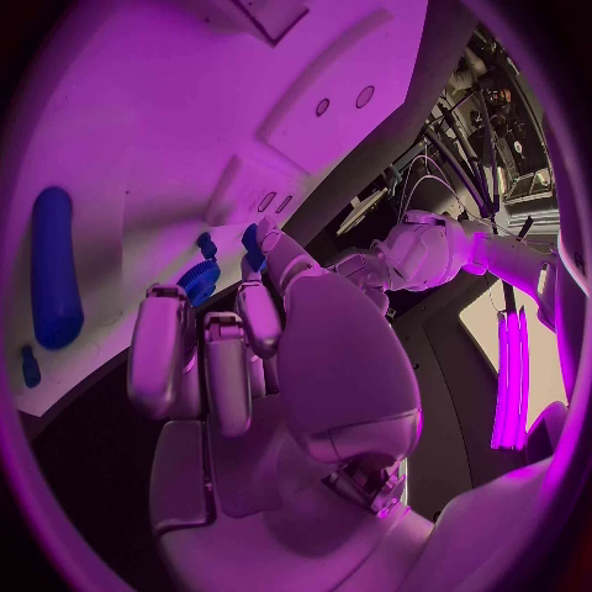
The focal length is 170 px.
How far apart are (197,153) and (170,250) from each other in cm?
6.9

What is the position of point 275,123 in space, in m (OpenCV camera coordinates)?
(-0.009, -0.081, 0.078)

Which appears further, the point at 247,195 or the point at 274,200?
the point at 274,200

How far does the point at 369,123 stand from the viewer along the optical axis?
5.38 inches

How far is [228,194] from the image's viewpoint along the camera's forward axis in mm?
104

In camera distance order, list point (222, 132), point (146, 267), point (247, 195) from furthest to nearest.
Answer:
point (247, 195), point (146, 267), point (222, 132)

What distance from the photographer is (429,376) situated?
1.39 meters

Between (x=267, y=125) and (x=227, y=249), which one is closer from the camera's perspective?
(x=267, y=125)

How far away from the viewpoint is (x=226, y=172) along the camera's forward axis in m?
0.09

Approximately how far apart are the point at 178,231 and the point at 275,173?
84 millimetres

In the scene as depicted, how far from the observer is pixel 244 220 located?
14.6cm

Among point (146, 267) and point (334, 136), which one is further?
point (334, 136)

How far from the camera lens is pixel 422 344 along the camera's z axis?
69.53 inches

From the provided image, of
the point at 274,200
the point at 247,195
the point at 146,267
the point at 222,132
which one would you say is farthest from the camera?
the point at 274,200

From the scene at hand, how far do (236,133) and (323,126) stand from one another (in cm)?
7.3

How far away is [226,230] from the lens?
5.88 inches

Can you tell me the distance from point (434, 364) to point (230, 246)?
7.297 ft

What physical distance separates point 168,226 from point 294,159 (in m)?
0.10

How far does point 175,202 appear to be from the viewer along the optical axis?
0.08 m

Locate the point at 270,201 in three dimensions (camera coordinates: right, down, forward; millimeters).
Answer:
(-20, -76, 155)

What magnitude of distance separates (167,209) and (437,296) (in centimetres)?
304.1

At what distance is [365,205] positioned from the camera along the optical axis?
1.24m

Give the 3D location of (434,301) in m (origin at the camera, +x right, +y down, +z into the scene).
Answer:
(2.207, 0.062, 2.001)
